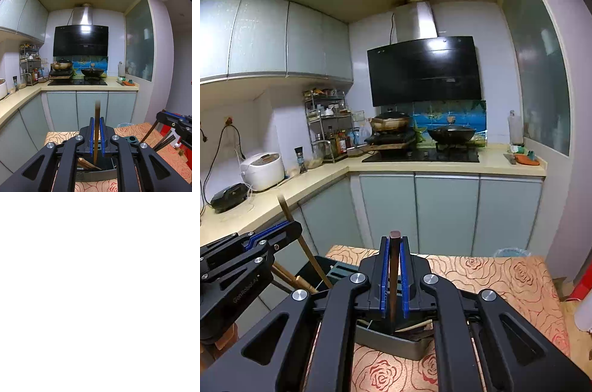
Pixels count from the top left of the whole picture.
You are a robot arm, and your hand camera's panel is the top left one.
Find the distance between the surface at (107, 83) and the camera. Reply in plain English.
Somewhere near 47.0 inches.

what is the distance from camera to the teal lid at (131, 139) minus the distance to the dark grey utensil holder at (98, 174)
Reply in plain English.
2.0 inches behind.

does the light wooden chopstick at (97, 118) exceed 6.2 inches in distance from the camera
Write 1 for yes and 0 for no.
0

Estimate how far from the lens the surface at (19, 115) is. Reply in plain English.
It's roughly 21.1 inches from the lens.

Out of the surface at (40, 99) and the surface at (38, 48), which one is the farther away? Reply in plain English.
I'd go with the surface at (38, 48).

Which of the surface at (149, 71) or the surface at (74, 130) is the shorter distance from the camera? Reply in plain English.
The surface at (149, 71) is closer.

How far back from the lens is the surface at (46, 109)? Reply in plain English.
About 40.8 inches.

